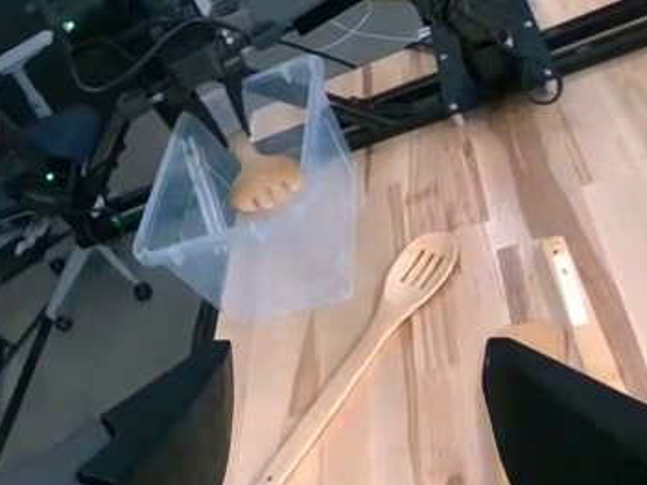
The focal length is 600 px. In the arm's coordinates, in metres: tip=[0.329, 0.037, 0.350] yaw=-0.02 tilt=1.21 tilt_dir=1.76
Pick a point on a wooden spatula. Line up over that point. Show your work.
Wooden spatula: at (541, 334)
Spot straight below the gripper: below the image
Error right in the image ≈ 0.015 m
Error up in the image ≈ 0.245 m
Image right, in the arm's axes = (cos(yaw), sin(yaw)) = (cos(-0.02), sin(-0.02)) = (1.000, -0.020)
Image up, in the arm's axes = (-sin(yaw), cos(yaw)) = (0.020, 1.000)
Move = error right · image right + error up · image up = 0.015 · (1.000, -0.020) + 0.245 · (0.020, 1.000) = (0.020, 0.245) m
New position = tip + move = (0.329, 0.037) + (0.020, 0.245) = (0.349, 0.282) m
Length of the move = √(0.020² + 0.245²) = 0.246 m
Already lined up (within 0.02 m)? 0.246 ≥ 0.02, so no
